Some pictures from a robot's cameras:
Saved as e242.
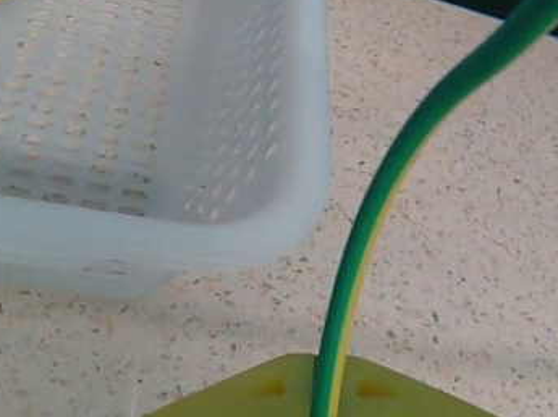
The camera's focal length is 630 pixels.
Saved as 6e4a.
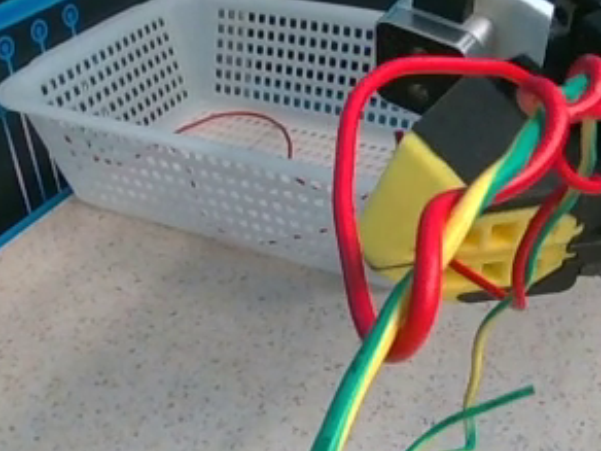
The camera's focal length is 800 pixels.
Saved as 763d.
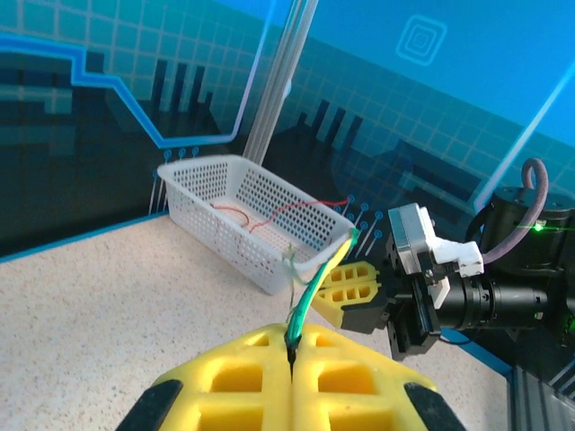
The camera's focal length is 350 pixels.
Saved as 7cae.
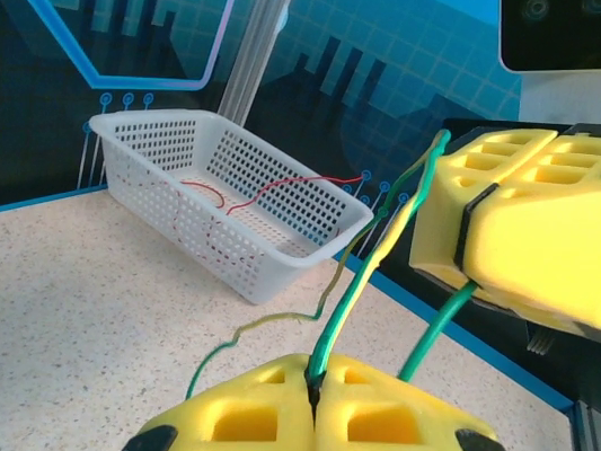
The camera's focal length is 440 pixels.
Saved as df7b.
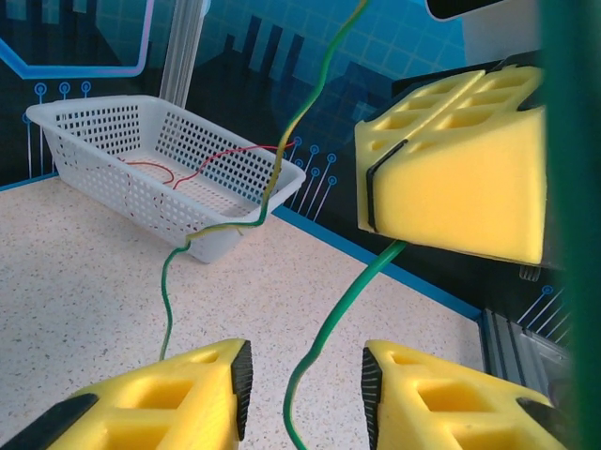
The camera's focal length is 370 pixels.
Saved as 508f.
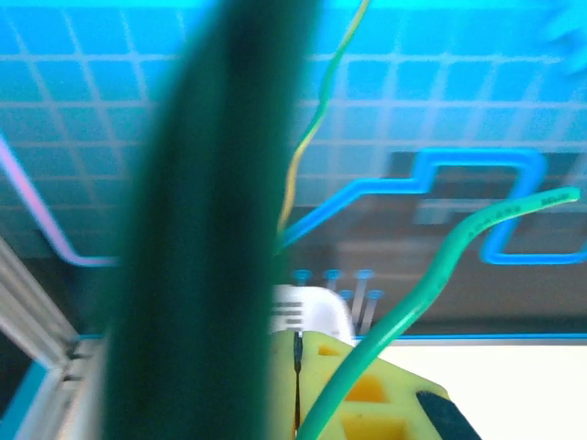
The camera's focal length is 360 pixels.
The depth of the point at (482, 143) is 305 millimetres.
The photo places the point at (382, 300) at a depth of 458 millimetres.
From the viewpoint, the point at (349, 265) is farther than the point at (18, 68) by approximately 154 millimetres.
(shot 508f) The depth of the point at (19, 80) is 263 millimetres.
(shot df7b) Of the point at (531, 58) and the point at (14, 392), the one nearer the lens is the point at (531, 58).
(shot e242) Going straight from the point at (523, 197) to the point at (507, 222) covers 26 millimetres.
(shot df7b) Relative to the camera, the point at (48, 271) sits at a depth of 408 millimetres.
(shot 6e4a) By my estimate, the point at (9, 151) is 621 millimetres from the camera.
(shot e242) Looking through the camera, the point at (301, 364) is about 87 millimetres away.
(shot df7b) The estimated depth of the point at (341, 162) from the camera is 682 millimetres.
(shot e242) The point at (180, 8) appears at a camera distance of 357 millimetres.
